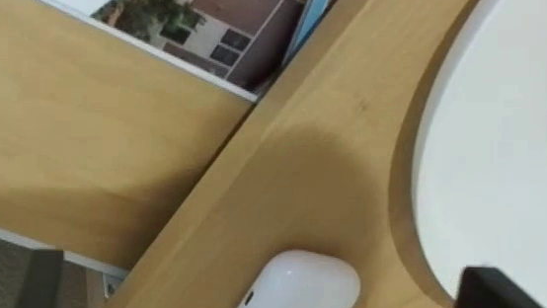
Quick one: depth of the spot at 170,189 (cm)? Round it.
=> 34 centimetres from the camera.
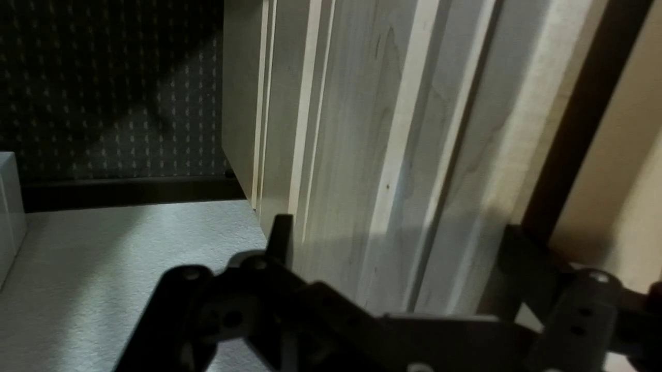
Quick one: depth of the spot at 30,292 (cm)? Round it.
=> 50 centimetres from the camera.
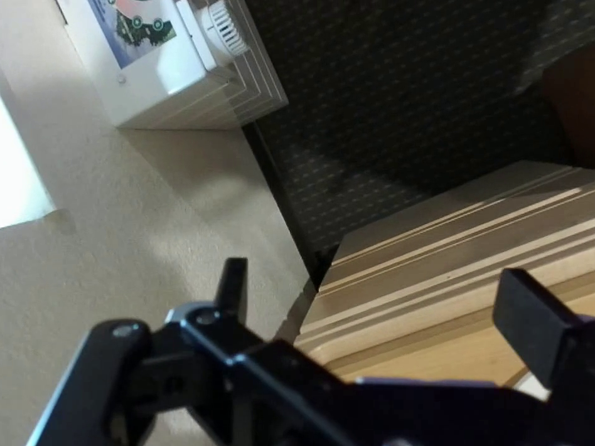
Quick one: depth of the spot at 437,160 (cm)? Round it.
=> 105 centimetres from the camera.
